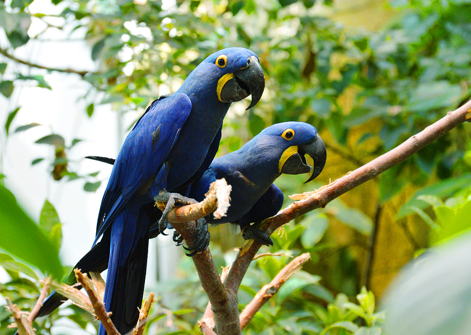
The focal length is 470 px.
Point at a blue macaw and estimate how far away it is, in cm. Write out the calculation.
Location: (259, 174)
Endpoints: (150, 234), (322, 140)
Size in pixels = √((322 − 150)² + (234 − 140)²) = 196 px
Physical size ≈ 43.0 cm
Depth = focal length × physical size / size in pixels = 470 × 43.0 / 196 = 103.1 cm
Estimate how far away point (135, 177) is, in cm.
98.6
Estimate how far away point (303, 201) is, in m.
1.13
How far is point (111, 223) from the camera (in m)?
1.04
